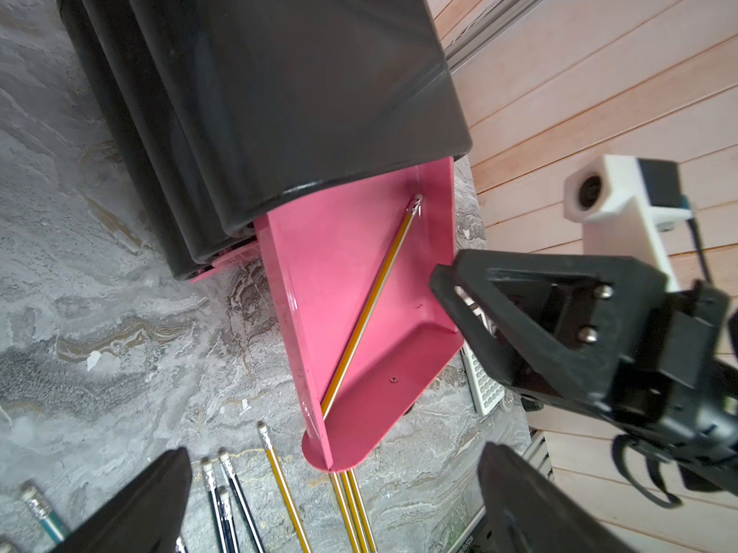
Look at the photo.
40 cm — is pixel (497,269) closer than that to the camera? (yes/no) Yes.
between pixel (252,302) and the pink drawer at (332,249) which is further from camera pixel (252,302)
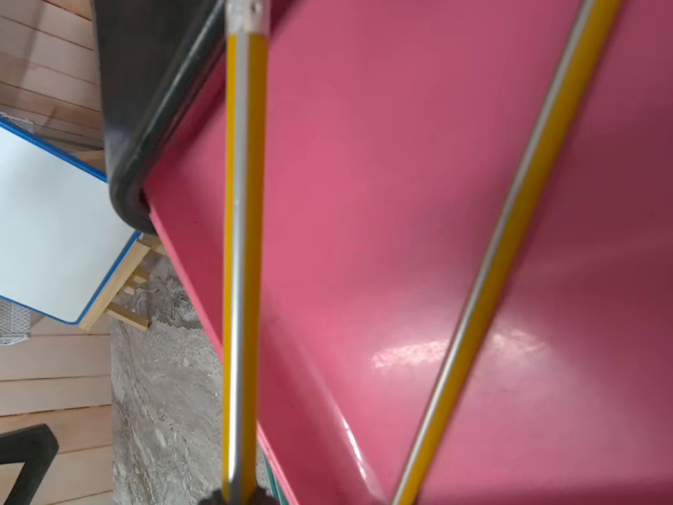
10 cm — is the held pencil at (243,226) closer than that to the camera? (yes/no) Yes.
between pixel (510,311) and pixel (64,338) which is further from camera pixel (64,338)
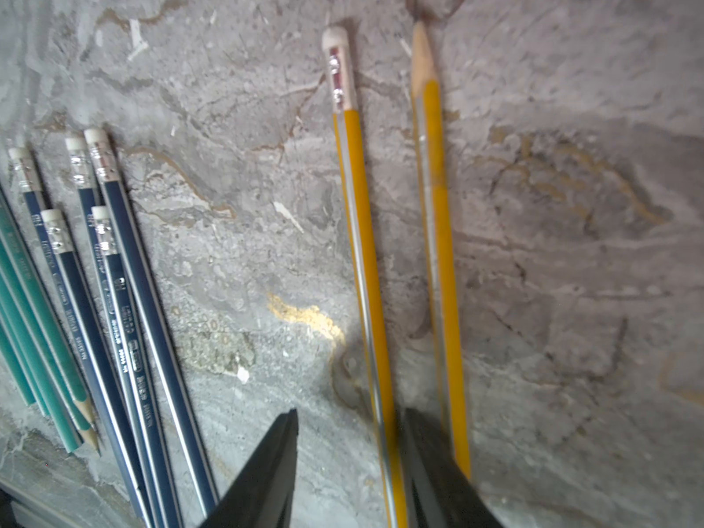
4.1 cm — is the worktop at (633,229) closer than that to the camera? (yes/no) No.
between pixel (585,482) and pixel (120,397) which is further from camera pixel (120,397)
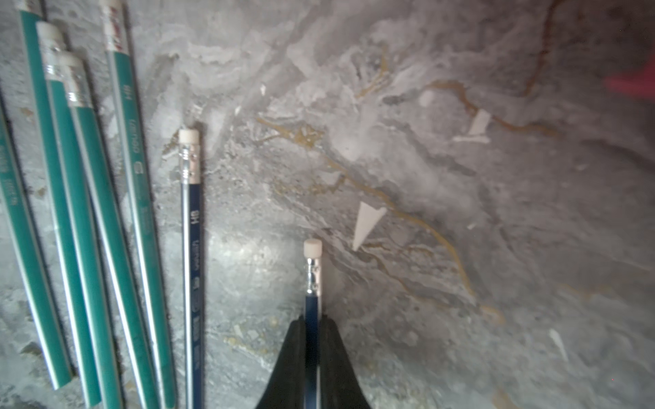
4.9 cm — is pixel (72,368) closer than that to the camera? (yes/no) No.
